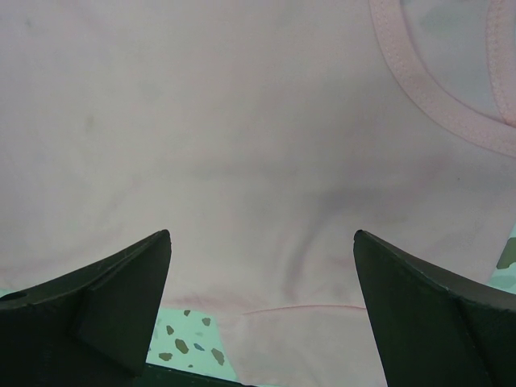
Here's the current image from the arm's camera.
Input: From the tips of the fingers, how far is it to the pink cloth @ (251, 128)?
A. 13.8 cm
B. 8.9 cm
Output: B.
